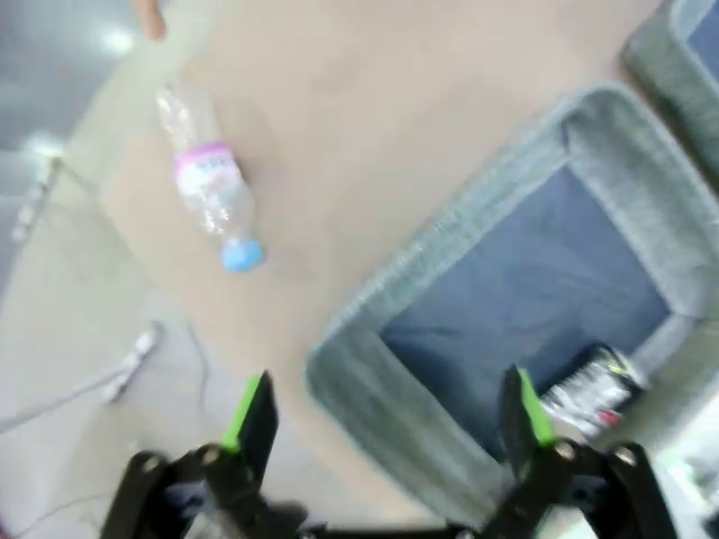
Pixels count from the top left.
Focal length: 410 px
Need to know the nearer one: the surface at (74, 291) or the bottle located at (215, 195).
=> The bottle located at (215, 195) is in front.
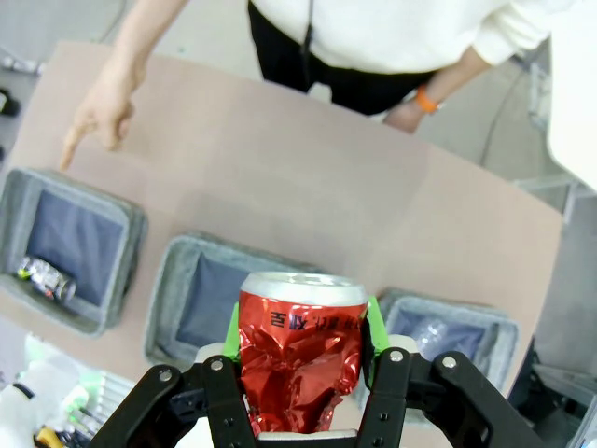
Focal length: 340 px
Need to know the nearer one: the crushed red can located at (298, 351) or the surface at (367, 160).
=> The crushed red can located at (298, 351) is in front.
